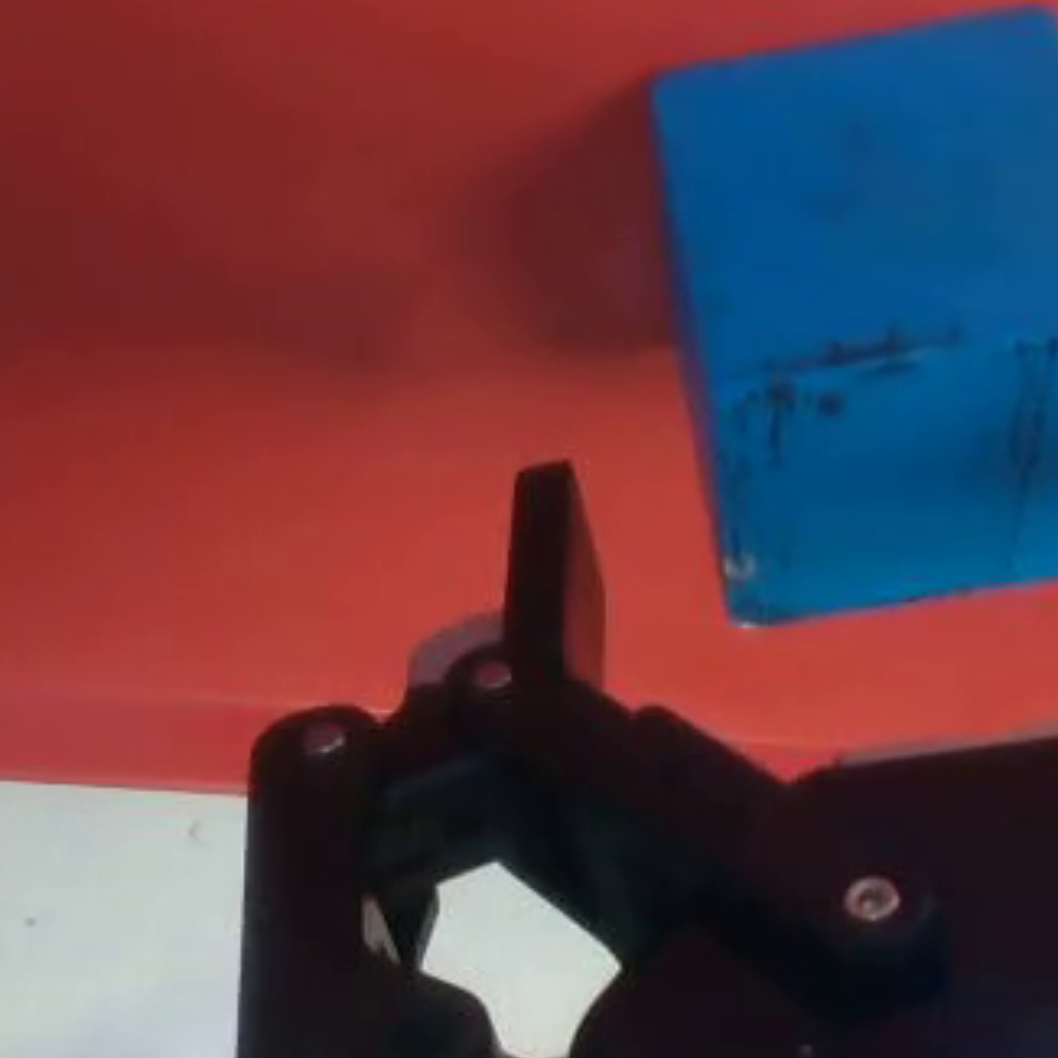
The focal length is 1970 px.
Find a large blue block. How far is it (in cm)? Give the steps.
Location: (913, 304)
Endpoints: (863, 40), (961, 588)
Apparent size = √((961 − 863)² + (588 − 40)²) = 557 px
Physical size ≈ 6.5 cm
Depth = focal length × physical size ÷ apparent size = 1970 × 6.5 ÷ 557 = 23.0 cm
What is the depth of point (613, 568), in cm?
32.6
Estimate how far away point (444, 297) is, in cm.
26.7
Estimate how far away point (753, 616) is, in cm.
24.2
